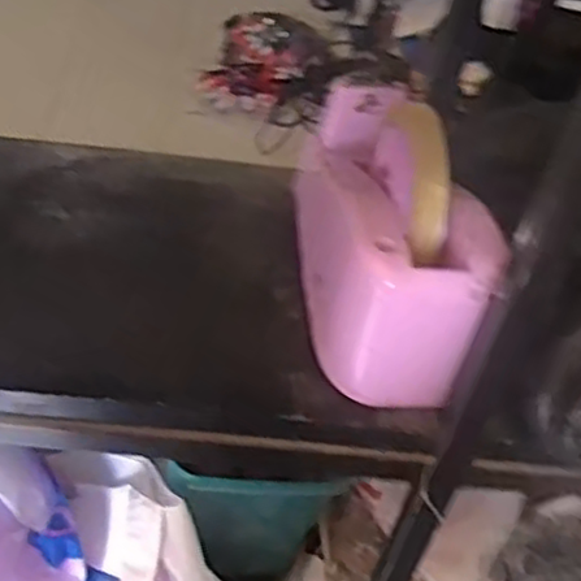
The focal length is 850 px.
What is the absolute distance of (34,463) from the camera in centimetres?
55.8

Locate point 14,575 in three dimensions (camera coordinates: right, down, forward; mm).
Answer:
(-177, 183, 528)

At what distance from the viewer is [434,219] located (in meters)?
0.429

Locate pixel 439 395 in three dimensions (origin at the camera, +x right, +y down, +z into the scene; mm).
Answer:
(77, 55, 449)

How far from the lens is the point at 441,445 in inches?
17.68

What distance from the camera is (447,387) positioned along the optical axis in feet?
1.461

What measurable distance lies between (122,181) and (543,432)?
1.006 feet

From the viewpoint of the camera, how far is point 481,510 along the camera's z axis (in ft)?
1.959

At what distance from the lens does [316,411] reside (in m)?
0.442

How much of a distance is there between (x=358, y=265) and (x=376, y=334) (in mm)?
38

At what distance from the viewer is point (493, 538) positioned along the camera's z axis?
23.87 inches

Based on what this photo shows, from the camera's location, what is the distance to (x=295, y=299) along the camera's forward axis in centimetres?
50.8

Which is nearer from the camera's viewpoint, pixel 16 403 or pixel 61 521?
pixel 16 403

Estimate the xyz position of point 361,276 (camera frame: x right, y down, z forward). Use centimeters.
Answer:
(3.4, -0.7, 41.8)

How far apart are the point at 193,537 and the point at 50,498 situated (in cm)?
10.1

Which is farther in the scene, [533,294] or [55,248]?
[55,248]

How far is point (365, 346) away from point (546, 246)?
0.379 feet

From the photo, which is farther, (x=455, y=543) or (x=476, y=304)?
(x=455, y=543)

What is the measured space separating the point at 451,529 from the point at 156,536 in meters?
0.204

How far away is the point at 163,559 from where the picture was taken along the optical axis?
54.4 centimetres

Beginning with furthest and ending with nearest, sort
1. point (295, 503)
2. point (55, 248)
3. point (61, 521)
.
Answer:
point (295, 503) > point (61, 521) > point (55, 248)

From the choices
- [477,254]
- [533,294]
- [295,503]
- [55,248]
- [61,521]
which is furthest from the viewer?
[295,503]

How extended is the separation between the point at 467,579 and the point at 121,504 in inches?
9.57
